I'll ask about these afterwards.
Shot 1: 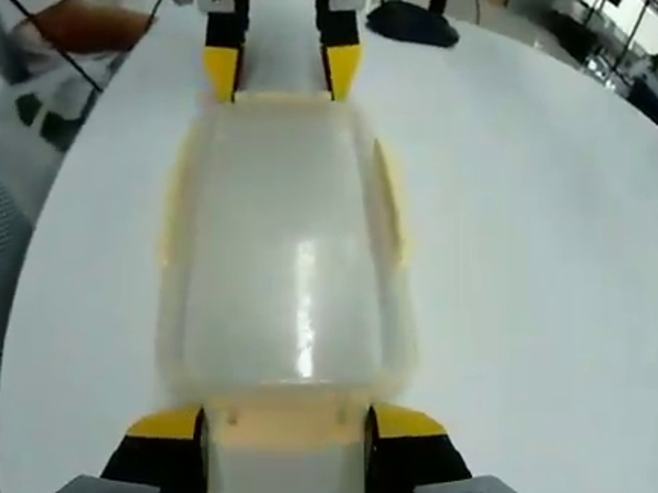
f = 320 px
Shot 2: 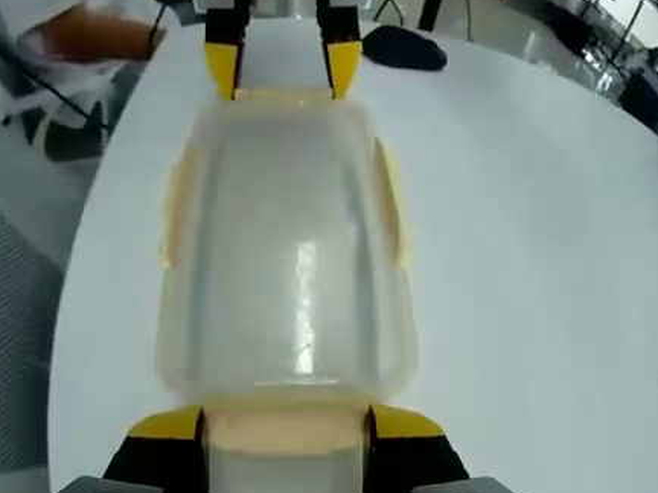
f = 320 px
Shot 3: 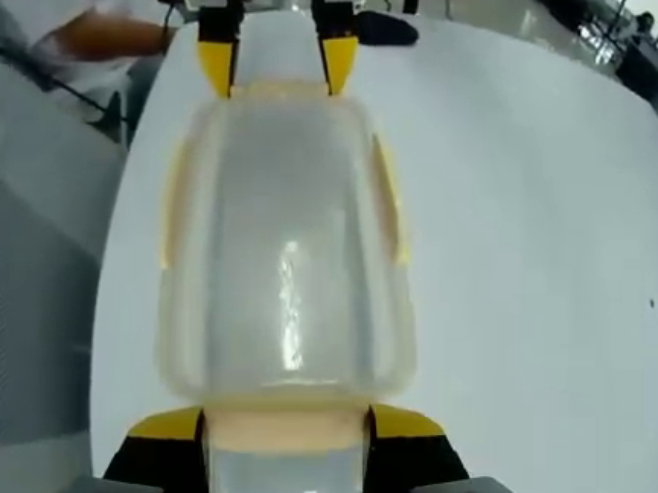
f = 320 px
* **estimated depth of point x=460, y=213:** 26.2 centimetres
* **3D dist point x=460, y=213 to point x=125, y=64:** 70.1 centimetres
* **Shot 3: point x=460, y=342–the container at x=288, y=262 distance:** 14.0 centimetres
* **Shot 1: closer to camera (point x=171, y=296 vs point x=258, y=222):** Point x=171, y=296
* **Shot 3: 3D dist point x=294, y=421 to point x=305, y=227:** 11.1 centimetres
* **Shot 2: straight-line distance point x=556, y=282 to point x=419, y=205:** 13.8 centimetres
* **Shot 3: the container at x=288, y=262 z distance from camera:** 18.0 centimetres
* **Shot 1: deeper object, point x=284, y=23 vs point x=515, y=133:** Point x=284, y=23
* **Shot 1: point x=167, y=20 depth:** 27.9 centimetres
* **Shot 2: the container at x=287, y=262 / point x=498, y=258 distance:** 16.2 centimetres
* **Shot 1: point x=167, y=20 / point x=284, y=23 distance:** 14.8 centimetres
